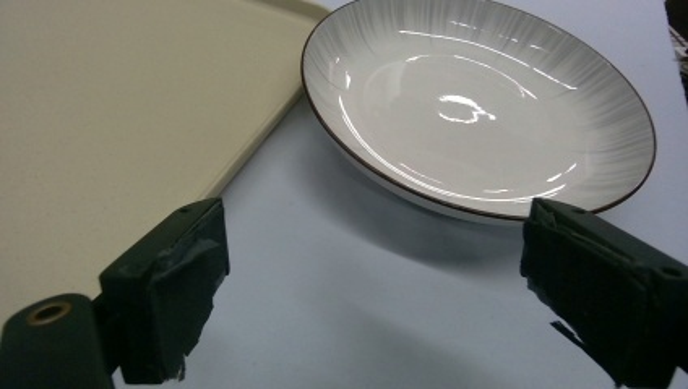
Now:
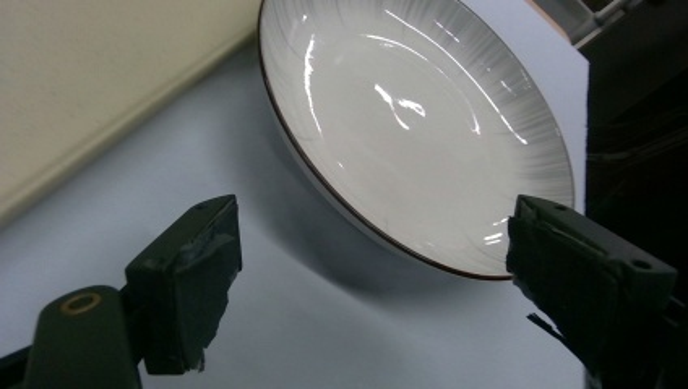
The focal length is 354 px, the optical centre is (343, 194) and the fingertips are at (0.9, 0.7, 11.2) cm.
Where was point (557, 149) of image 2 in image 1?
[622, 89]
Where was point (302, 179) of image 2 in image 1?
[368, 183]
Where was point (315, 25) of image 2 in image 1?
[349, 61]
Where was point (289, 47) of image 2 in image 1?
[331, 84]
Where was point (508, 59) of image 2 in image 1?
[541, 26]
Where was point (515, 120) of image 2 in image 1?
[569, 78]
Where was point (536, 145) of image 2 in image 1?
[599, 93]
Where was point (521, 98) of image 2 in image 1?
[568, 55]
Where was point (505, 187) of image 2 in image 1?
[573, 143]
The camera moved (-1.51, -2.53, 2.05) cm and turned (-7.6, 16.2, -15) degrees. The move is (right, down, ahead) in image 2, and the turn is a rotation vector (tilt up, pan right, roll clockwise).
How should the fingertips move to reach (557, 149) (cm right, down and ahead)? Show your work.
Same point in image 1: (622, 89)
Lens distortion: small
With the camera's turn undone = (622, 89) rotated by (7.6, -16.2, 15) degrees = (513, 113)
Parallax in x = 513 − 557 = -44 px
Pixels from centre = 513 − 343 = 170 px
Depth = (focal length × move right − pixels from centre × move ahead) / parallax = (354 × (-1.51) − 170 × 2.05) / (-44) = (-534.54 − 348.5) / (-44) = -883.04 / (-44) = 20.1 cm
Right of the camera ≈ 12.3 cm
Down from the camera ≈ -2.5 cm
Offset = (right, down, depth) − fingertips = (12.3, -2.5, 20.1) − (0.9, 0.7, 11.2) = (11.4, -3.2, 8.9) cm
If I closed now, would that point be between the fingertips? no
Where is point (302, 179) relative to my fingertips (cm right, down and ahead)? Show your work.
Same point in image 1: (368, 183)
Lens distortion: small
With the camera's turn undone = (368, 183) rotated by (7.6, -16.2, 15) degrees = (276, 129)
Parallax in y = 129 − 179 = -50 px
Pixels from centre = 129 − 194 = -65 px
Depth = (focal length × move down − pixels from centre × move ahead) / parallax = (354 × (-2.53) − (-65) × 2.05) / (-50) = (-895.62 − (-133.25)) / (-50) = -762.37 / (-50) = 15.2 cm
Right of the camera = (x − centre x) × depth / focal length = (302 − 343) × 15.2 / 354 = -1.8 cm
Down from the camera = (y − centre y) × depth / focal length = (179 − 194) × 15.2 / 354 = -0.6 cm
Offset = (right, down, depth) − fingertips = (-1.8, -0.6, 15.2) − (0.9, 0.7, 11.2) = (-2.7, -1.3, 4.0) cm
If I closed now, would that point be between the fingertips? no
